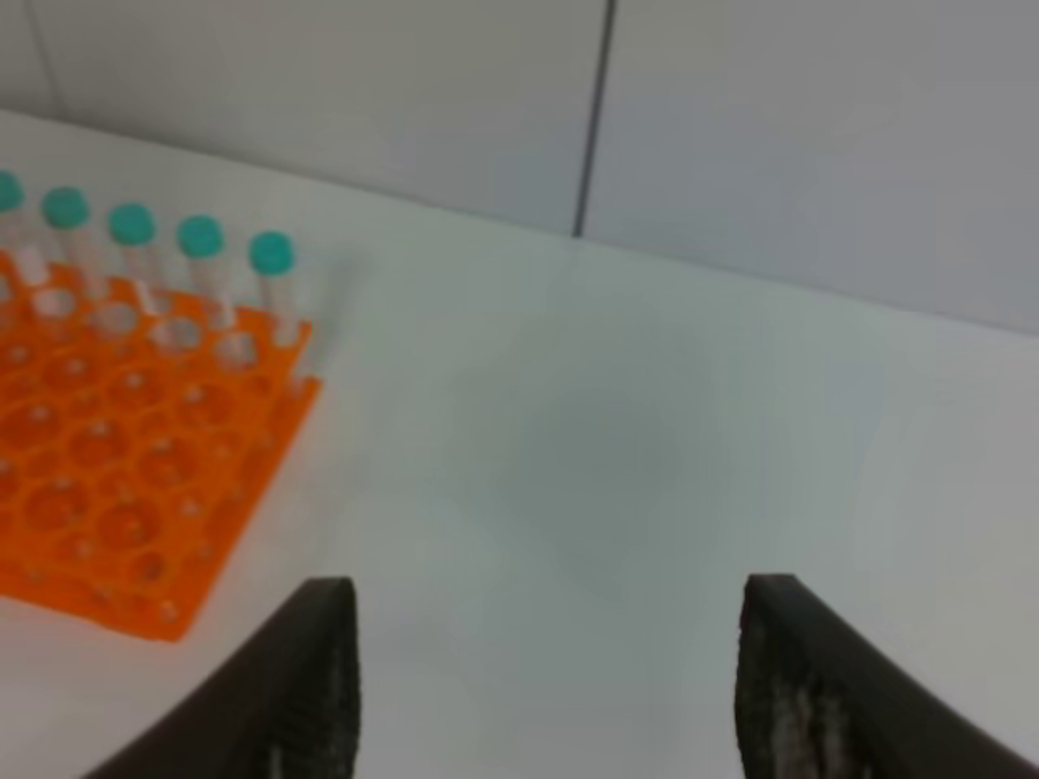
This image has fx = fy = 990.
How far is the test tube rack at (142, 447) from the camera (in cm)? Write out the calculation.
Physical size: about 14.6 cm
Edge pixels: (91, 618), (160, 318)
Size in pixels = sqrt((160 - 91)^2 + (618 - 318)^2) = 308 px
Depth = focal length * physical size / size in pixels = 990 * 14.6 / 308 = 46.9 cm
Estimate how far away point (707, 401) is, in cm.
54.4
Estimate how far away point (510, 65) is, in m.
0.533
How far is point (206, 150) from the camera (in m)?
0.641
